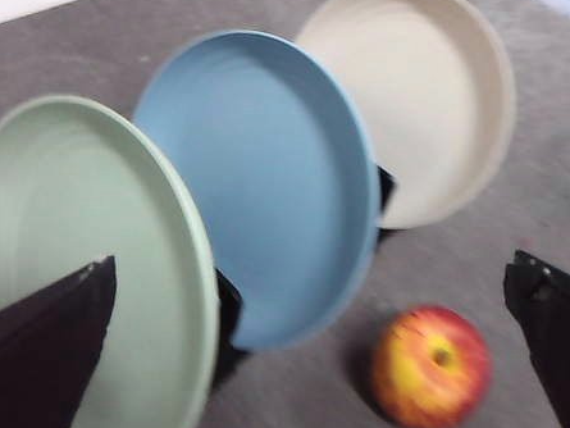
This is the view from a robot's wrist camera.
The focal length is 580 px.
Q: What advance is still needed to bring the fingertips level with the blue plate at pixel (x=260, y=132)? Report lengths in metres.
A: 0.260 m
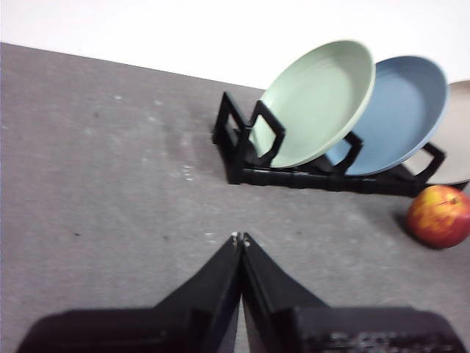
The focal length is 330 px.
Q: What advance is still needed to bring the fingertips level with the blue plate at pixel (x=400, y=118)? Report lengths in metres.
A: 0.364 m
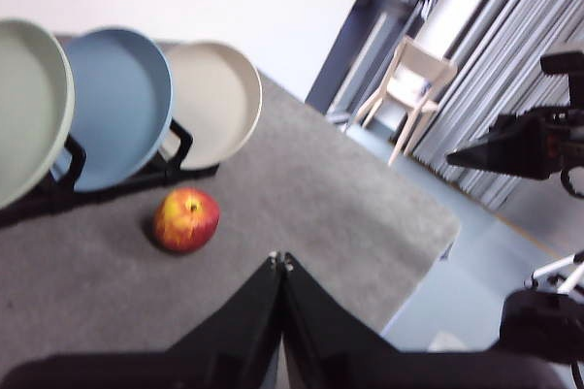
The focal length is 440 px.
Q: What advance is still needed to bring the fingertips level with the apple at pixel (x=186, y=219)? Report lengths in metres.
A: 0.326 m
